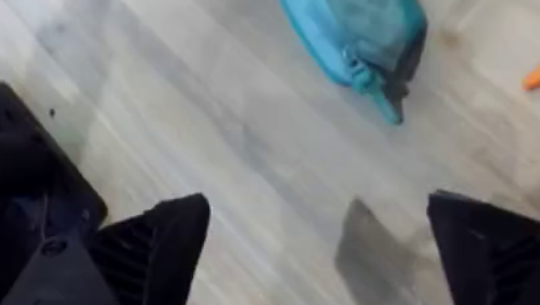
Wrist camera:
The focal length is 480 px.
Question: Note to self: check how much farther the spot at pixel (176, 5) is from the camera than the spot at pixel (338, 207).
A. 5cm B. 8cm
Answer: B.

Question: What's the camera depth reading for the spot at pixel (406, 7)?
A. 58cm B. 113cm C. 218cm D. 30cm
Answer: D.

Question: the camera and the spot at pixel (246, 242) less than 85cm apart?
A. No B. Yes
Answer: B.

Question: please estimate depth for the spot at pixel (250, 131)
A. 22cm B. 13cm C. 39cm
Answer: C.

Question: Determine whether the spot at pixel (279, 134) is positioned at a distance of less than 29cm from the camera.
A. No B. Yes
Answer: A.

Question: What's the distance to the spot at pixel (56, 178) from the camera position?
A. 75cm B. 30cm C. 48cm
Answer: C.

